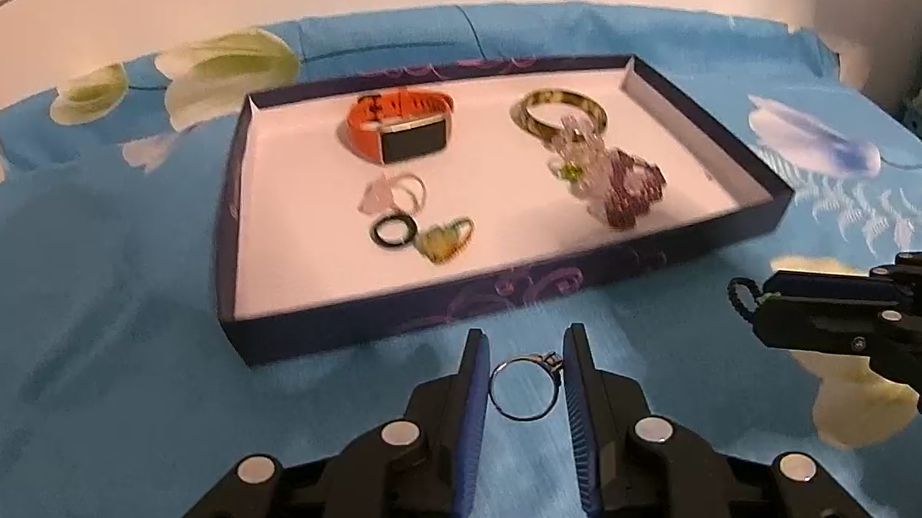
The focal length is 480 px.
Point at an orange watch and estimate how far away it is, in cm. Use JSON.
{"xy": [391, 126], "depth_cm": 26.0}
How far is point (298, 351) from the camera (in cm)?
17.1
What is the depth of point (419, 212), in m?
0.246
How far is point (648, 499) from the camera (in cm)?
6.7
